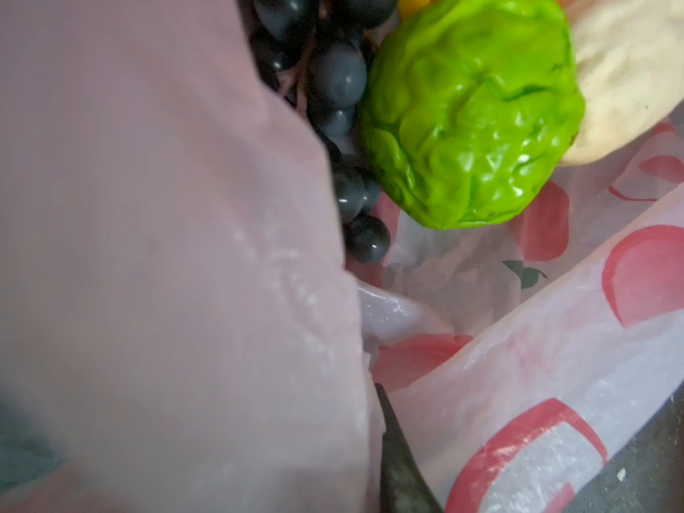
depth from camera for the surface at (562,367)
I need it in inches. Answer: approx. 3.7 in
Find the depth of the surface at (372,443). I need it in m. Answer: approx. 0.069 m
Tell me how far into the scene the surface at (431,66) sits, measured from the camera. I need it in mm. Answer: approx. 74 mm
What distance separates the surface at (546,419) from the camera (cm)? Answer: approx. 9.2 cm
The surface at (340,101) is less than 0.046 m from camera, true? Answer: no
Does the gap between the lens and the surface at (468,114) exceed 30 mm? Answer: yes
